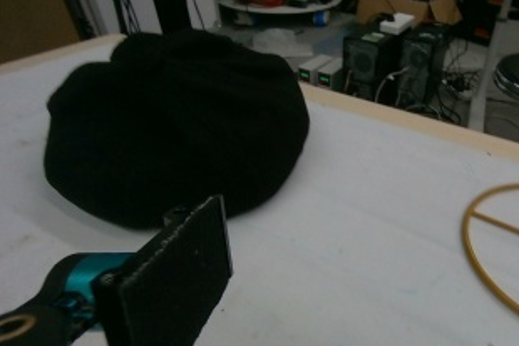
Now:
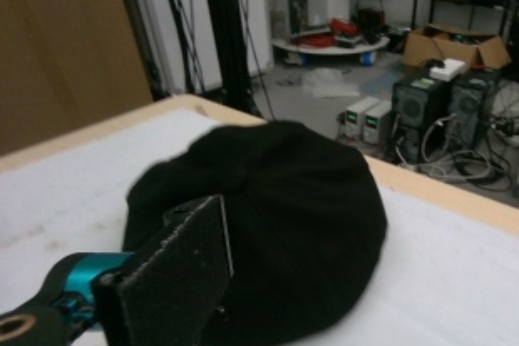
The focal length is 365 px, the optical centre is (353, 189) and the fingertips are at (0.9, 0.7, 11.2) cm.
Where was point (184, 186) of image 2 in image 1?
[103, 79]
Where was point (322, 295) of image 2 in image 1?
[243, 172]
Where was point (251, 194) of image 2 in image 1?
[167, 75]
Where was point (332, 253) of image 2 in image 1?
[251, 134]
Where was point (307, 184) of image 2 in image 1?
[226, 73]
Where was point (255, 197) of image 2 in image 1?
[170, 77]
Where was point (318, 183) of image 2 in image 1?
[238, 74]
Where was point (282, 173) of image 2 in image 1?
[200, 61]
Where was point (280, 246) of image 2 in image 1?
[198, 123]
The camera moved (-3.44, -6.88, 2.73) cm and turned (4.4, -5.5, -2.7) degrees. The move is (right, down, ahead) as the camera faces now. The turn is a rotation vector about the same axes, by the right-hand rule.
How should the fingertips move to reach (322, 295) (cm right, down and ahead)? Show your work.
Same point in image 1: (243, 172)
Lens distortion: small
With the camera's turn undone = (243, 172) rotated by (-4.4, 5.5, 2.7) degrees = (281, 196)
Parallax in y = 196 − 295 = -99 px
Pixels from centre = 196 − 189 = 7 px
Depth = (focal length × move down − pixels from centre × move ahead) / parallax = (365 × (-6.88) − 7 × 2.73) / (-99) = (-2511.2 − 19.11) / (-99) = -2530.31 / (-99) = 25.6 cm
Right of the camera = (x − centre x) × depth / focal length = (322 − 353) × 25.6 / 365 = -2.2 cm
Down from the camera = (y − centre y) × depth / focal length = (295 − 189) × 25.6 / 365 = 7.4 cm
From the fingertips = (right, down, depth) − fingertips = (-2.2, 7.4, 25.6) − (0.9, 0.7, 11.2) = (-3.1, 6.7, 14.4) cm
Between the fingers? no
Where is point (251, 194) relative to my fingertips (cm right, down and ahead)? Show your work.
Same point in image 1: (167, 75)
Lens distortion: small
With the camera's turn undone = (167, 75) rotated by (-4.4, 5.5, 2.7) degrees = (217, 102)
Parallax in y = 102 − 194 = -92 px
Pixels from centre = 102 − 189 = -87 px
Depth = (focal length × move down − pixels from centre × move ahead) / parallax = (365 × (-6.88) − (-87) × 2.73) / (-92) = (-2511.2 − (-237.51)) / (-92) = -2273.69 / (-92) = 24.7 cm
Right of the camera = (x − centre x) × depth / focal length = (251 − 353) × 24.7 / 365 = -6.9 cm
Down from the camera = (y − centre y) × depth / focal length = (194 − 189) × 24.7 / 365 = 0.3 cm
From the fingertips = (right, down, depth) − fingertips = (-6.9, 0.3, 24.7) − (0.9, 0.7, 11.2) = (-7.8, -0.4, 13.5) cm
Between the fingers? no
